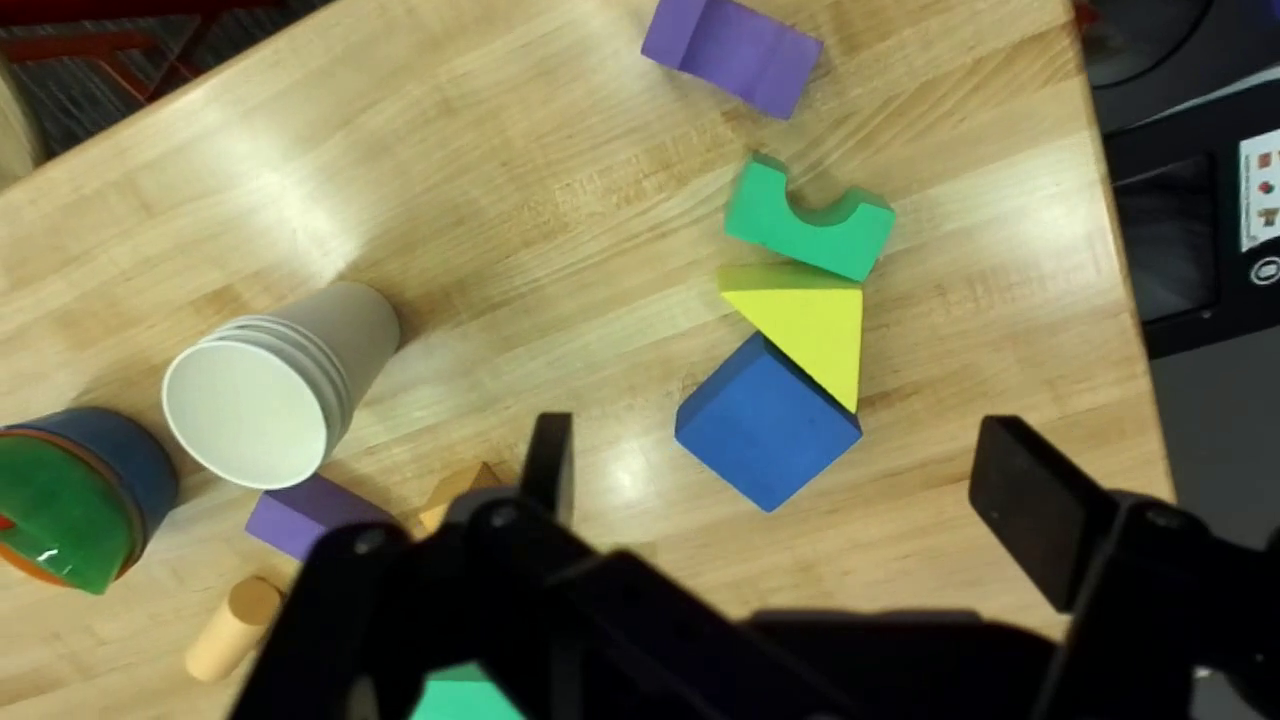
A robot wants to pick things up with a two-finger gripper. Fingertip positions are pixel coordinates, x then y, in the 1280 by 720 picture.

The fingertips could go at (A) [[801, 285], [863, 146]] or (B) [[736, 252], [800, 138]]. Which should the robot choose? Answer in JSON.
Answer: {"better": "B", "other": "blocked"}

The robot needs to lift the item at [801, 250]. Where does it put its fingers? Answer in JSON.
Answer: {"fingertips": [[719, 235], [892, 191]]}

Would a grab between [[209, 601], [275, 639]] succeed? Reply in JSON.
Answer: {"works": true}

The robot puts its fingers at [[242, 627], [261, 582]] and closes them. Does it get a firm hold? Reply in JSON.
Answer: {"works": false, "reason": "finger_hits_object"}

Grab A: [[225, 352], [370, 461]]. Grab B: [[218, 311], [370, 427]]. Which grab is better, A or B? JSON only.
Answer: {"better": "B", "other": "finger_hits_object"}

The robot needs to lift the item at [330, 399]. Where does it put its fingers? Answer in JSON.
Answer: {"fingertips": [[212, 321], [346, 452]]}

